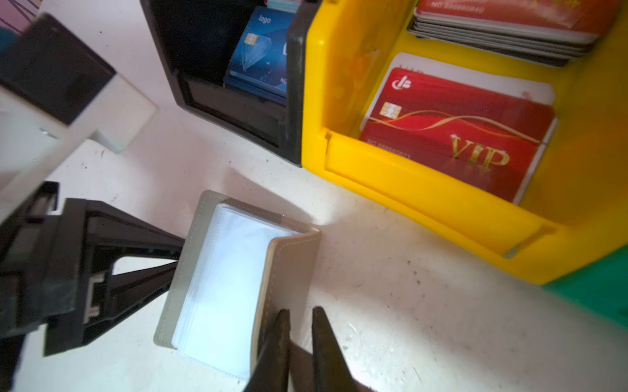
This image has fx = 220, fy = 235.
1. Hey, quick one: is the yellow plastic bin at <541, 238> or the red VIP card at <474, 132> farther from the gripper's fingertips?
red VIP card
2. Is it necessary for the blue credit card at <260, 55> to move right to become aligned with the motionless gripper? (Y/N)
Y.
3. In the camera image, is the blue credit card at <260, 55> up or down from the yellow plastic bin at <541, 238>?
up
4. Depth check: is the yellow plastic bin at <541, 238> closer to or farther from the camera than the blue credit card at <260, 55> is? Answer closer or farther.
closer
